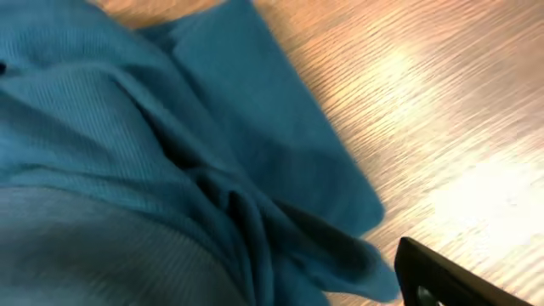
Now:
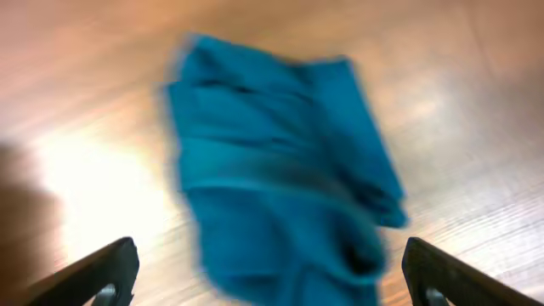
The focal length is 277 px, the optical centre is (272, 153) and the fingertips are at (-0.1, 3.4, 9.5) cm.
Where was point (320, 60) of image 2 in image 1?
[199, 10]
